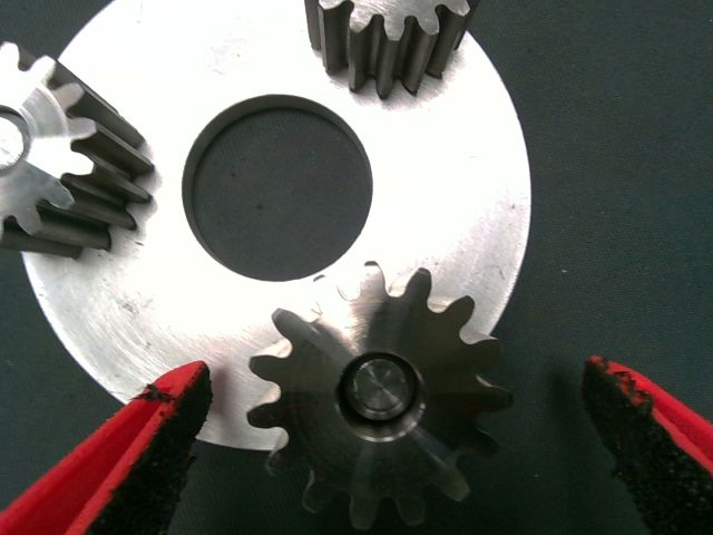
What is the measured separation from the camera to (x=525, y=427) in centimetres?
11.7

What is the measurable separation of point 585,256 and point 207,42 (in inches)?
4.71

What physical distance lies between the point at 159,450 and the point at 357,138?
3.32 inches

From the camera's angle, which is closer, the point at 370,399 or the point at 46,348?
the point at 370,399

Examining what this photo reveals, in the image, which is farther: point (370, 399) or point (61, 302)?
point (61, 302)

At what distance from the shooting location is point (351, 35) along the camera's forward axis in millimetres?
92

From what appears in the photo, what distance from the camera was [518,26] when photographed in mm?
125

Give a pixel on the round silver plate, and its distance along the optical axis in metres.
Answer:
(468, 213), 0.113 metres

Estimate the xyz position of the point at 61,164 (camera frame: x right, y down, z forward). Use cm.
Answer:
(-6.0, -1.9, 8.5)

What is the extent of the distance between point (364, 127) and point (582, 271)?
73 mm

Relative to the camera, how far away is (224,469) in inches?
4.43

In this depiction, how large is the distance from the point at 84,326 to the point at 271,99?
3.00 inches

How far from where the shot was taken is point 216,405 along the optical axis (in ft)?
0.355

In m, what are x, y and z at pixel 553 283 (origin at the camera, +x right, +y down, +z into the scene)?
(0.053, 0.006, 0.120)

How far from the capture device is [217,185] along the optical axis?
0.117 m

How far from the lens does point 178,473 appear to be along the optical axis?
8.1cm

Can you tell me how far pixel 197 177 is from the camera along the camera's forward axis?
11.7cm

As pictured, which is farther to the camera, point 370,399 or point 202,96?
point 202,96

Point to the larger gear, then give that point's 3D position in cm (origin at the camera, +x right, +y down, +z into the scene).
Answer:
(379, 407), at (0.3, 2.8, 8.1)
